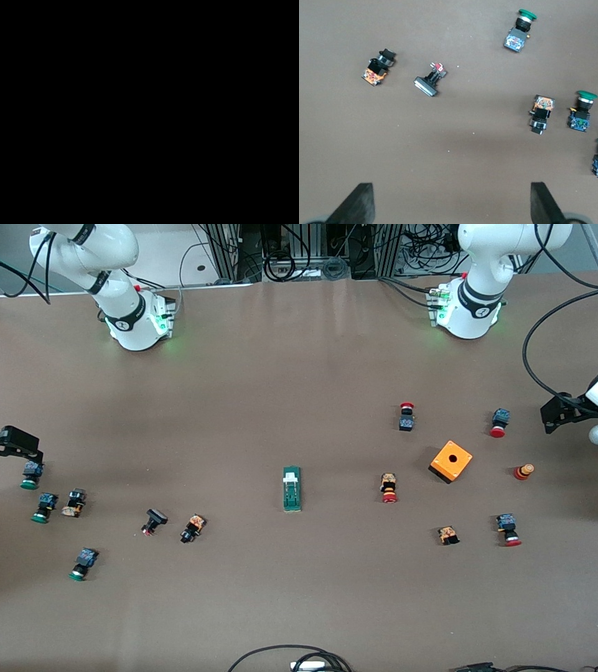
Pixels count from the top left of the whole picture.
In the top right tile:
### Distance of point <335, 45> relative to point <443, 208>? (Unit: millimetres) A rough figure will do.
approx. 425 millimetres

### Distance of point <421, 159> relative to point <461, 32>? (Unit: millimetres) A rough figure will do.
approx. 283 millimetres

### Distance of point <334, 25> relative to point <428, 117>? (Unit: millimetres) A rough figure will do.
approx. 274 millimetres

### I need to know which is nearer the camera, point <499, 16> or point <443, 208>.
point <499, 16>

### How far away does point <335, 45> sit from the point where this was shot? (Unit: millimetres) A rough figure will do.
approx. 574 millimetres

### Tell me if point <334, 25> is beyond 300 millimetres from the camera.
yes

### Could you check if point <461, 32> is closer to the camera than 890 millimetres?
yes

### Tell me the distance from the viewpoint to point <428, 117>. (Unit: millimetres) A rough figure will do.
approx. 579 millimetres

